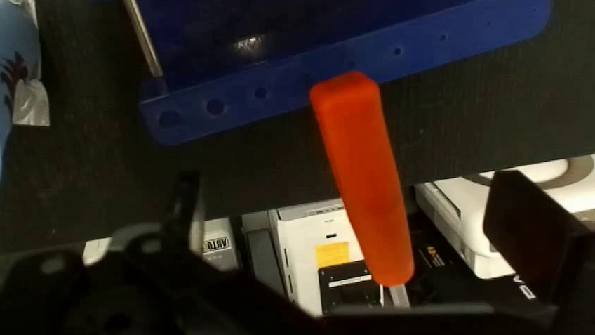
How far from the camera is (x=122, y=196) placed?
333 millimetres

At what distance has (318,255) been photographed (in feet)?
4.016

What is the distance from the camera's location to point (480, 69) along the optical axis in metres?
0.336

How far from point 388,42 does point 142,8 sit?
137 millimetres

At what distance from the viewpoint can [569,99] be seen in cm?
35.5

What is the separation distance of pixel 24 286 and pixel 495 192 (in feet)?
0.429

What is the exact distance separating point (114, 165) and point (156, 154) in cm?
2.8

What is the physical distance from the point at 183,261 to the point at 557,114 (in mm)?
325

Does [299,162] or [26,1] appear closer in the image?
[26,1]

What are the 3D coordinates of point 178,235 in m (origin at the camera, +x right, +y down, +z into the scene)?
(-0.028, 0.016, 0.121)

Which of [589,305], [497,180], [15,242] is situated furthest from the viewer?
[15,242]

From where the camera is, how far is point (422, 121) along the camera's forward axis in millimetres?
345

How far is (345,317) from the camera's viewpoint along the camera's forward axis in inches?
3.57

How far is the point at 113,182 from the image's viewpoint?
328 mm

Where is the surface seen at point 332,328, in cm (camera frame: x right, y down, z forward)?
(0.5, 2.5, 8.1)

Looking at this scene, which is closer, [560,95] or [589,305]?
[589,305]

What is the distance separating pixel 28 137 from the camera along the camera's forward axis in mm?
308

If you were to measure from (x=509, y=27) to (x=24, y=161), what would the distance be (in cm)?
28.9

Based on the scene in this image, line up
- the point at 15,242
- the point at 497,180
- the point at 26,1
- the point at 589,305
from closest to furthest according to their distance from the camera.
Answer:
the point at 589,305
the point at 497,180
the point at 26,1
the point at 15,242

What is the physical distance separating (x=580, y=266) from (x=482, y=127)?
264mm

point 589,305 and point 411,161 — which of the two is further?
point 411,161

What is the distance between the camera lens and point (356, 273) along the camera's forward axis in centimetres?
126.6

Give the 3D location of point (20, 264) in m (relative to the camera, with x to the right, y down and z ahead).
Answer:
(-0.057, 0.020, 0.101)
